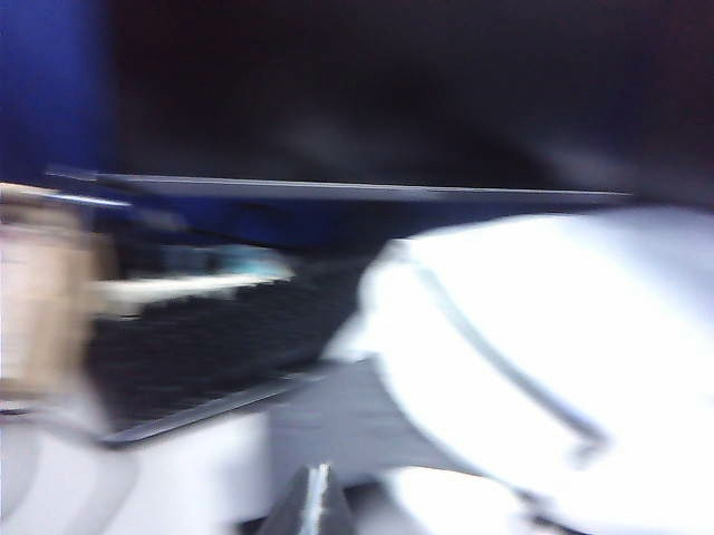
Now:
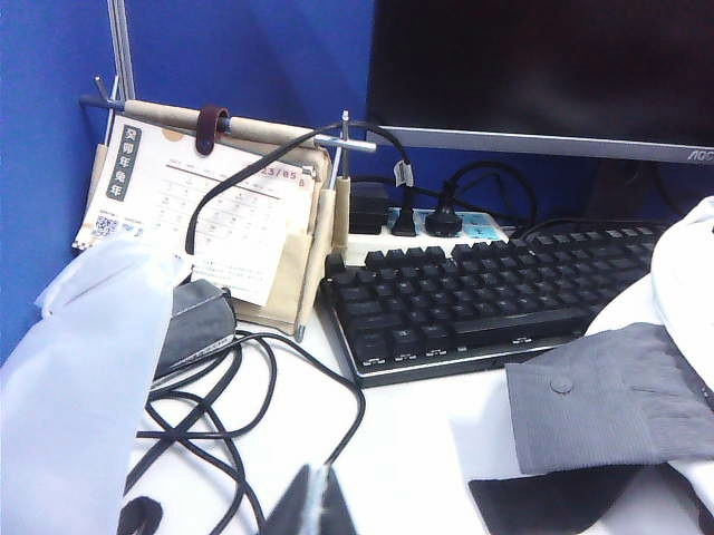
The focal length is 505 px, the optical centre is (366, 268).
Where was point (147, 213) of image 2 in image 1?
out of view
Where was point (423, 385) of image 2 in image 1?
[199, 436]
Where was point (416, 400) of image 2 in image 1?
[191, 454]
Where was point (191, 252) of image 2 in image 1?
out of view
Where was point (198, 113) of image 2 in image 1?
out of view
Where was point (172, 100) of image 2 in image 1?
out of view
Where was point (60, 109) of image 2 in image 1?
out of view
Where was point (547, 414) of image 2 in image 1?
[297, 449]
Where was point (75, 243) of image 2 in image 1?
out of view
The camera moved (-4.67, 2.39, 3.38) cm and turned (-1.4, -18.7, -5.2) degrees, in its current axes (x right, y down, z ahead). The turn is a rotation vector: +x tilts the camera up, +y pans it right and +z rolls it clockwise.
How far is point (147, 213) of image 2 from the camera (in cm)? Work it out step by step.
Match in image 1: out of view, so can't triangulate
Depth by eye: about 40.5 cm
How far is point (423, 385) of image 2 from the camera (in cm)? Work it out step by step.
Match in image 1: (199, 436)
Lens distortion: small
Corrected for the turn = (199, 436) rotated by (1.4, 18.7, 5.2) degrees = (357, 406)
Disparity in x = 357 - 423 = -66 px
Pixels from centre = 357 - 366 = -9 px
Depth = (focal length * move right - pixels from centre * move ahead) / disparity = (505 * (-4.67) - (-9) * 3.38) / (-66) = (-2358.35 - (-30.42)) / (-66) = -2327.93 / (-66) = 35.3 cm
